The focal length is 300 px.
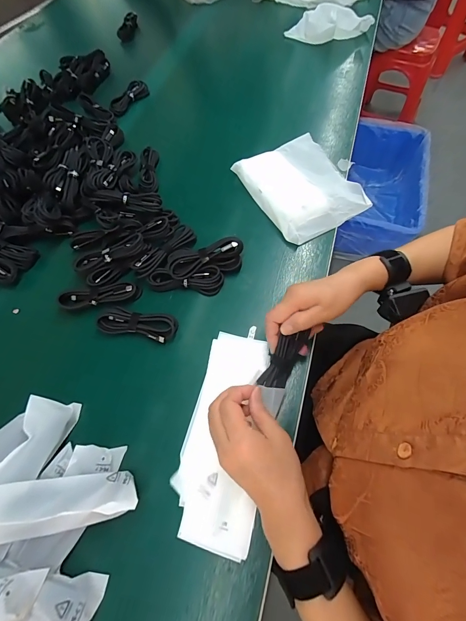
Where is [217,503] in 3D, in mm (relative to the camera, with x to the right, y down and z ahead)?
(-12, 200, 353)

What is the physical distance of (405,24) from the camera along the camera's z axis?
991mm

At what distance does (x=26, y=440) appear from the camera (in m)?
0.377

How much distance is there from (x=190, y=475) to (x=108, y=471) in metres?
0.088

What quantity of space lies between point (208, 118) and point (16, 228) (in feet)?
1.866

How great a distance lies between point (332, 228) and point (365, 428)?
315 millimetres

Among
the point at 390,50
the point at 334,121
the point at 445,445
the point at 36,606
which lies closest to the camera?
the point at 445,445

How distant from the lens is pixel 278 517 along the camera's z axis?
30.4cm

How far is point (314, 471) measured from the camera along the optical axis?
1.246 feet

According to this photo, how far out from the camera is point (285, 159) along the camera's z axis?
520 mm

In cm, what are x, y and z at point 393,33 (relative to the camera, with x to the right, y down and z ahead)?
(66.9, -115.4, 103.6)

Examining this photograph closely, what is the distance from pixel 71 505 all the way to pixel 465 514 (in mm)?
331

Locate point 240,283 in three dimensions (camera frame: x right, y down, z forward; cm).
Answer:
(1.6, -4.8, 45.4)

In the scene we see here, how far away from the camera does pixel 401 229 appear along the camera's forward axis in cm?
101.9

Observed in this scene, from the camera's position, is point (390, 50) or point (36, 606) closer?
point (36, 606)

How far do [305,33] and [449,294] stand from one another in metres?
0.772

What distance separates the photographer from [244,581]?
337 millimetres

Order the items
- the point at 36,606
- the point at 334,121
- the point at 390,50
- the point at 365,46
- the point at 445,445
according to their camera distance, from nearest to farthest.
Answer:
the point at 445,445 → the point at 36,606 → the point at 334,121 → the point at 365,46 → the point at 390,50

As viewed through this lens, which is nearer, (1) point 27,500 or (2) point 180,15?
(1) point 27,500

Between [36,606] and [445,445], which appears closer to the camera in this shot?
[445,445]

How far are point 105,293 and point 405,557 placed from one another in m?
0.431

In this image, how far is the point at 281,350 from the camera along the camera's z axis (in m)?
0.366

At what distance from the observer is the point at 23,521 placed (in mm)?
319
